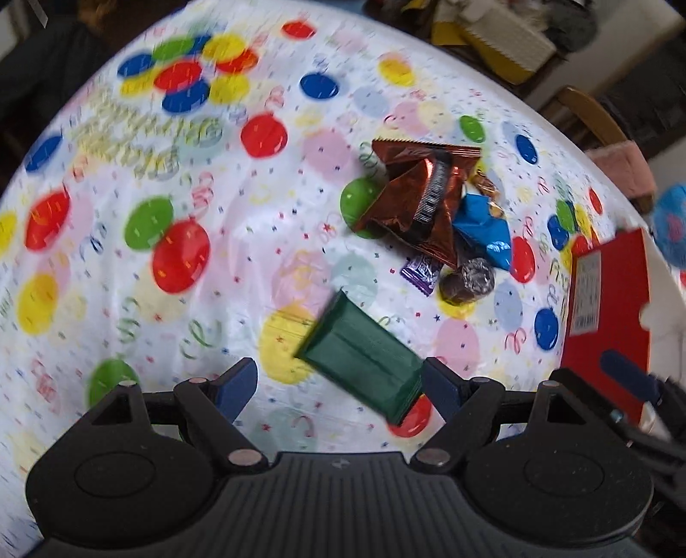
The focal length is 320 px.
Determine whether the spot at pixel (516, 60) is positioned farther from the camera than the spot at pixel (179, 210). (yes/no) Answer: yes
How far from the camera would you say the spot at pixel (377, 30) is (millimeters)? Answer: The spot at pixel (377, 30) has a depth from the camera of 317 millimeters.
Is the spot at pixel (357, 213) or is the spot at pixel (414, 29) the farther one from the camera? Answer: As for the spot at pixel (357, 213) and the spot at pixel (414, 29), the farther away is the spot at pixel (414, 29).
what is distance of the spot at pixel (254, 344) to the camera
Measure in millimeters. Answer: The image puts the spot at pixel (254, 344) at a depth of 191 millimeters.
